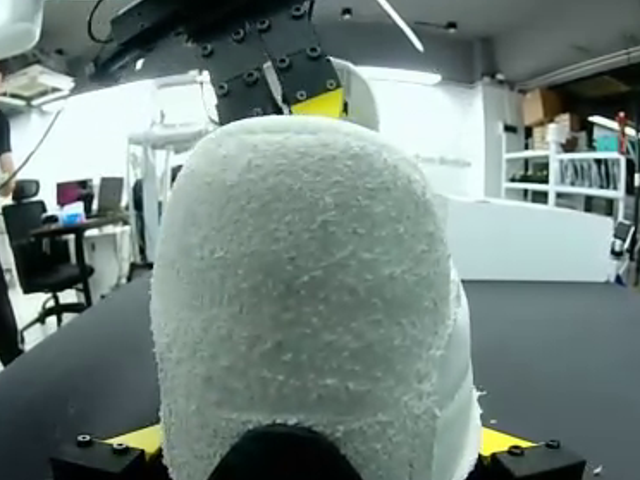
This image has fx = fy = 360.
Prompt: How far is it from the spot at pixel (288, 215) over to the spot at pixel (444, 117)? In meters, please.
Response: 5.10 m.

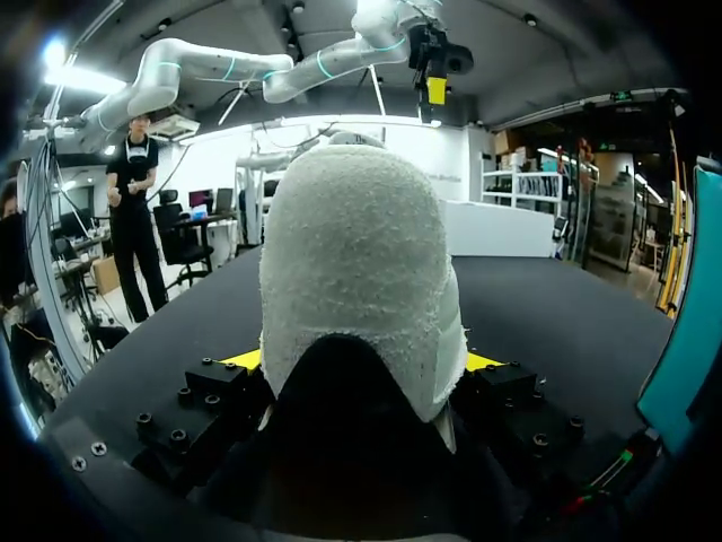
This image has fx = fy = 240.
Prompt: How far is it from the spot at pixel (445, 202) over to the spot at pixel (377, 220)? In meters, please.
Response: 0.38 m.

